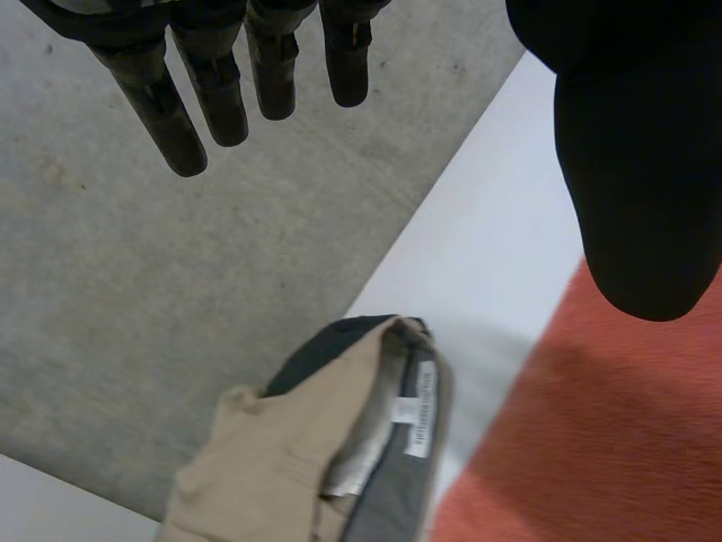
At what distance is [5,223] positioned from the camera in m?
0.521

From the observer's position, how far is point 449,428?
0.312 meters

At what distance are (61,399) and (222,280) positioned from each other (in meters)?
0.249

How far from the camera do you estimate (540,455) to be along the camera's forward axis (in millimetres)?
243

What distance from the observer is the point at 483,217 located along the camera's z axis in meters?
0.465

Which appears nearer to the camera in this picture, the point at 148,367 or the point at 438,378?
the point at 438,378

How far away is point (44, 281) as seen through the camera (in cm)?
54.0

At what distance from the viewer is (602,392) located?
23.5 centimetres

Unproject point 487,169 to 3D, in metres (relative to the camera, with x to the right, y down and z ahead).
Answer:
(0.152, -0.127, 0.534)

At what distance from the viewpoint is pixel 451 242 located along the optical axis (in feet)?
1.628

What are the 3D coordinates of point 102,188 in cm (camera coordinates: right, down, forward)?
(-32.4, -10.8, 54.8)

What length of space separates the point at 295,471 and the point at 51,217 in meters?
0.448

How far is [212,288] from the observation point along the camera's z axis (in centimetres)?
60.0

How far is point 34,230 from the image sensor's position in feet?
1.742

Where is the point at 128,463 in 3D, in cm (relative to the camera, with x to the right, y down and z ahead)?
(-31.5, 25.4, 59.0)

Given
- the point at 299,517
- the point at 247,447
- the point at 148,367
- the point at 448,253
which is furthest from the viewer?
the point at 148,367

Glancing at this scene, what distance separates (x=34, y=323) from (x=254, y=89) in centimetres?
40.5

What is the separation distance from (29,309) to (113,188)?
0.180 meters

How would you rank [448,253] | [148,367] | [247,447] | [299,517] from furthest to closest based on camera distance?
[148,367] → [448,253] → [247,447] → [299,517]

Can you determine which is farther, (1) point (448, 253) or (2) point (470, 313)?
(1) point (448, 253)

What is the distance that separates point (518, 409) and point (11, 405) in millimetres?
600

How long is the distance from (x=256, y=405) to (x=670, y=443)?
15.09 inches

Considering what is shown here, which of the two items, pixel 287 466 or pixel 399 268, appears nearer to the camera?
pixel 287 466
